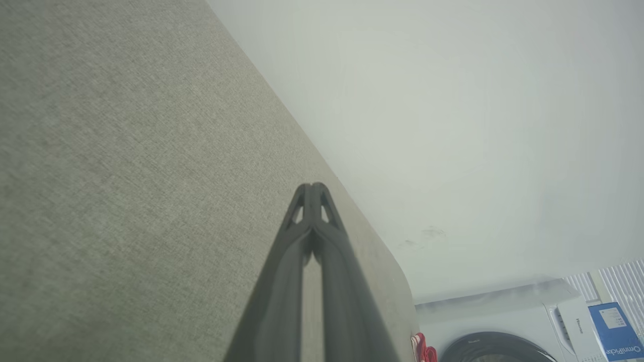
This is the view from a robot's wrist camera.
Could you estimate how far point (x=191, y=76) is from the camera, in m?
0.247 m
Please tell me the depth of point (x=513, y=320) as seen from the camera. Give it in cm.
95.7 cm
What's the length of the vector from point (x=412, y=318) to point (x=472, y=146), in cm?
46.4 cm
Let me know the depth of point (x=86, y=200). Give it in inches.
5.3 in
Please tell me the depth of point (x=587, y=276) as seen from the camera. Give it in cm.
93.3 cm
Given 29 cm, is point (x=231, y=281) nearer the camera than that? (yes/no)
Yes
